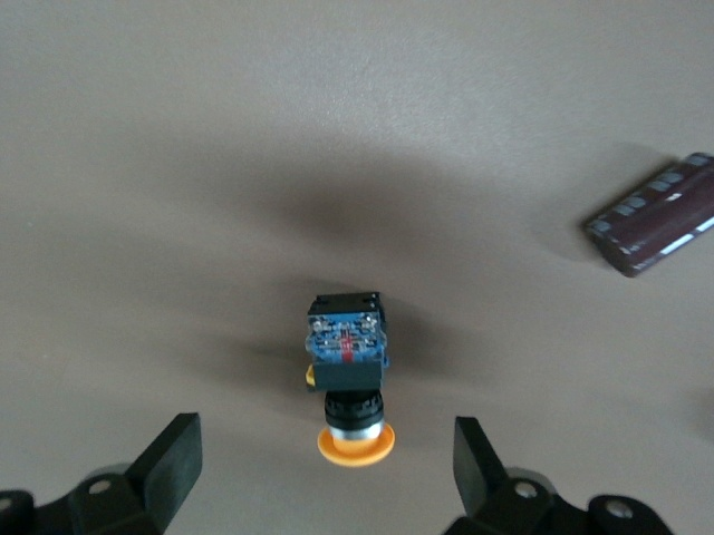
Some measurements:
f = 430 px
[INFO] the yellow button at x=348, y=378 depth value (m): 0.20
[INFO] distance camera to pixel x=140, y=478 (m): 0.11
[INFO] pixel x=325, y=430 observed depth (m): 0.22
[INFO] pixel x=568, y=127 depth estimate (m): 0.19
[INFO] 3D dist the yellow button at x=348, y=378 to pixel x=580, y=90 (m): 0.16
